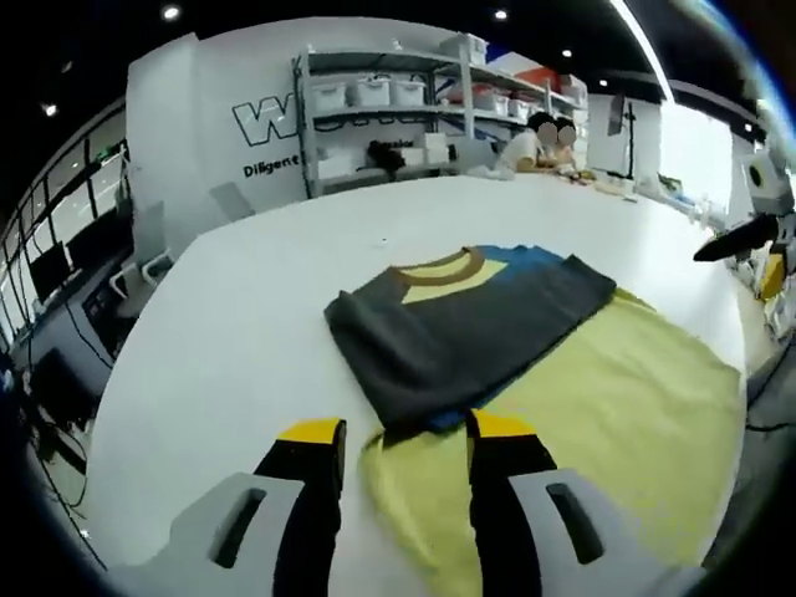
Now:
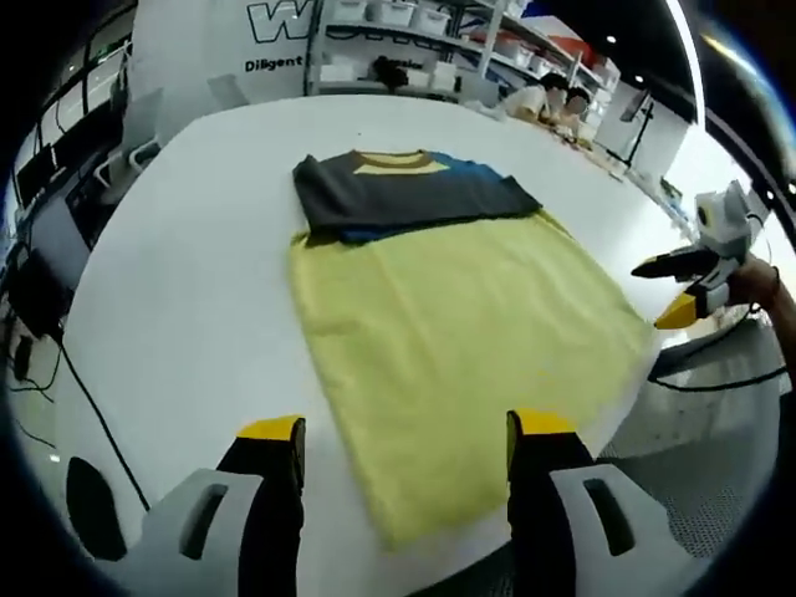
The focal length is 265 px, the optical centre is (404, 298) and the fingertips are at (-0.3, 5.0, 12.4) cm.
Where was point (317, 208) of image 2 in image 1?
[380, 382]
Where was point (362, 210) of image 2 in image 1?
[439, 372]
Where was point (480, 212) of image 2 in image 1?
[569, 320]
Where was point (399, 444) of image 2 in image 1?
out of view
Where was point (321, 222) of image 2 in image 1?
[395, 411]
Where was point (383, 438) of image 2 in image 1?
out of view
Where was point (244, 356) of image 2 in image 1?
out of view
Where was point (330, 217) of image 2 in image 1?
[402, 396]
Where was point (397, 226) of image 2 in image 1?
[491, 388]
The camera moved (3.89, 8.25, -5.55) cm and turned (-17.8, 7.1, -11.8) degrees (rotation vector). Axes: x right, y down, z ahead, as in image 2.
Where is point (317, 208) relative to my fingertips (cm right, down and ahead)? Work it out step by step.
Same point in image 1: (380, 382)
Lens distortion: too large to triangulate
Estimated depth ≈ 24.0 cm
Right of the camera ≈ -8.5 cm
Down from the camera ≈ -8.8 cm
Offset = (right, down, depth) − fingertips = (-8.5, -8.8, 24.0) − (-0.3, 5.0, 12.4) = (-8.2, -13.8, 11.6) cm
Would the fingertips close on that exact spot? no
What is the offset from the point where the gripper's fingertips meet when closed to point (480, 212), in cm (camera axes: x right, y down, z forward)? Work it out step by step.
Same point in image 1: (569, 320)
Lens distortion: too large to triangulate
Estimated depth ≈ 29.4 cm
Right of the camera ≈ 9.1 cm
Down from the camera ≈ -10.2 cm
Offset = (right, down, depth) − fingertips = (9.1, -10.2, 29.4) − (-0.3, 5.0, 12.4) = (9.4, -15.2, 17.0) cm
Would the fingertips close on that exact spot? no
